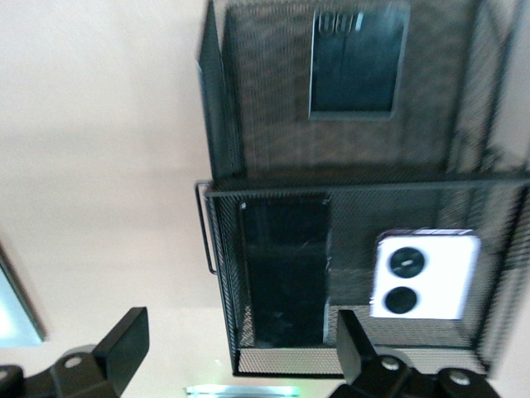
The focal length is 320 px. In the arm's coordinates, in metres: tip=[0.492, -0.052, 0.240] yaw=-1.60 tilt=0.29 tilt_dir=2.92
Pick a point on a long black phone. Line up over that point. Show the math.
Long black phone: at (286, 269)
Where the gripper would land: (259, 222)
Error right in the picture ≈ 0.022 m
Error up in the picture ≈ -0.047 m
Picture right, in the arm's axes = (cos(yaw), sin(yaw)) = (cos(-1.60), sin(-1.60)) = (-0.029, -1.000)
Picture up, in the arm's axes = (-sin(yaw), cos(yaw)) = (1.000, -0.029)
Move = error right × picture right + error up × picture up = 0.022 × (-0.029, -1.000) + (-0.047) × (1.000, -0.029) = (-0.048, -0.021) m
New position = tip + move = (0.492, -0.052) + (-0.048, -0.021) = (0.444, -0.073) m
Distance to move = √((-0.048)² + (-0.021)²) = 0.052 m
Lined up to begin with (within 0.02 m)? 0.052 ≥ 0.02, so no
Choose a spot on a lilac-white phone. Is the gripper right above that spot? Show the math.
Lilac-white phone: at (426, 274)
Where the gripper would land: (259, 222)
Error right in the picture ≈ 0.142 m
Error up in the picture ≈ -0.047 m
Picture right, in the arm's axes = (cos(yaw), sin(yaw)) = (cos(-1.60), sin(-1.60)) = (-0.029, -1.000)
Picture up, in the arm's axes = (-sin(yaw), cos(yaw)) = (1.000, -0.029)
Move = error right × picture right + error up × picture up = 0.142 × (-0.029, -1.000) + (-0.047) × (1.000, -0.029) = (-0.051, -0.141) m
New position = tip + move = (0.492, -0.052) + (-0.051, -0.141) = (0.441, -0.193) m
Distance to move = √((-0.051)² + (-0.141)²) = 0.150 m
Lined up (within 0.02 m)? 0.150 ≥ 0.02, so no
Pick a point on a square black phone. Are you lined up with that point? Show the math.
Square black phone: at (358, 62)
Where the gripper would land: (259, 222)
Error right in the picture ≈ 0.080 m
Error up in the picture ≈ 0.119 m
Picture right, in the arm's axes = (cos(yaw), sin(yaw)) = (cos(-1.60), sin(-1.60)) = (-0.029, -1.000)
Picture up, in the arm's axes = (-sin(yaw), cos(yaw)) = (1.000, -0.029)
Move = error right × picture right + error up × picture up = 0.080 × (-0.029, -1.000) + 0.119 × (1.000, -0.029) = (0.117, -0.083) m
New position = tip + move = (0.492, -0.052) + (0.117, -0.083) = (0.609, -0.135) m
Distance to move = √(0.117² + (-0.083)²) = 0.143 m
Lined up (within 0.02 m)? 0.143 ≥ 0.02, so no
